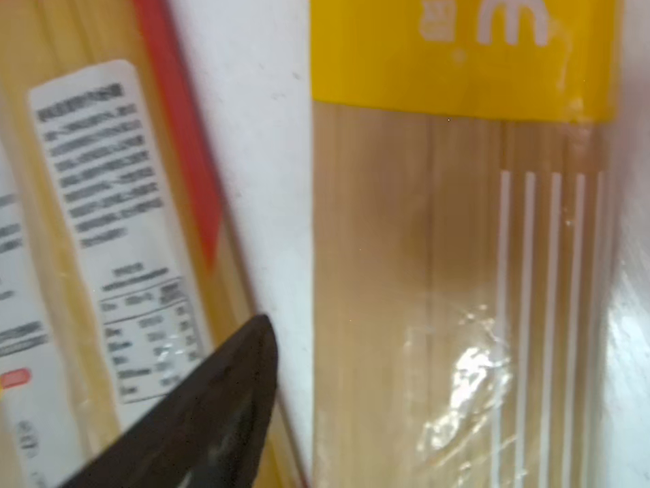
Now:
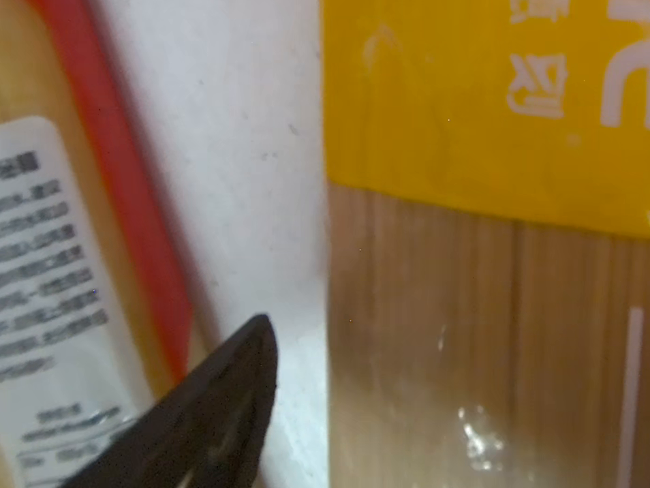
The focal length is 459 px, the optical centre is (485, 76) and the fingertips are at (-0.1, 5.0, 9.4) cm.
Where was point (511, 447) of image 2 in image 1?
[429, 285]
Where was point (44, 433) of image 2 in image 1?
[117, 284]
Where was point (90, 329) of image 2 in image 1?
[150, 210]
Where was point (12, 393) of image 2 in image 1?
[98, 254]
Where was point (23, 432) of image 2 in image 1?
[104, 284]
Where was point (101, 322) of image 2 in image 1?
[158, 206]
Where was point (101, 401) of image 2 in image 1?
[155, 262]
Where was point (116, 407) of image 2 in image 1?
[166, 268]
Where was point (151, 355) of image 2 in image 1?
[191, 234]
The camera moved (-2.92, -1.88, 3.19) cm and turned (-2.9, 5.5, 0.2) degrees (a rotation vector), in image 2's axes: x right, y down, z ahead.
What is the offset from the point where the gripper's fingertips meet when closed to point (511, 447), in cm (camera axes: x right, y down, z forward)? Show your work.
Same point in image 1: (429, 285)
Lens distortion: small
Corrected for the turn = (429, 285) rotated by (2.9, -5.5, -0.2) degrees = (386, 261)
Parallax in y = 261 - 447 = -186 px
Pixels from centre = 261 - 76 = 185 px
Depth = (focal length * move down - pixels from centre * move ahead) / parallax = (459 * (-1.88) - 185 * 3.19) / (-186) = (-862.92 - 590.15) / (-186) = -1453.07 / (-186) = 7.8 cm
Right of the camera ~ 0.5 cm
Down from the camera ~ 5.9 cm
Offset = (right, down, depth) - fingertips = (0.5, 5.9, 7.8) - (-0.1, 5.0, 9.4) = (0.6, 0.9, -1.6) cm
If I closed now, would that point be between the fingertips? yes
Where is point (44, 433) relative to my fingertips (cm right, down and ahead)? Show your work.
Same point in image 1: (117, 284)
Lens distortion: small
Corrected for the turn = (117, 284) rotated by (2.9, -5.5, -0.2) degrees = (49, 275)
Parallax in y = 275 - 433 = -158 px
Pixels from centre = 275 - 76 = 199 px
Depth = (focal length * move down - pixels from centre * move ahead) / parallax = (459 * (-1.88) - 199 * 3.19) / (-158) = (-862.92 - 634.81) / (-158) = -1497.73 / (-158) = 9.5 cm
Right of the camera ~ -9.1 cm
Down from the camera ~ 6.9 cm
Offset = (right, down, depth) - fingertips = (-9.1, 6.9, 9.5) - (-0.1, 5.0, 9.4) = (-9.0, 1.9, 0.1) cm
If I closed now, would that point be between the fingertips? no
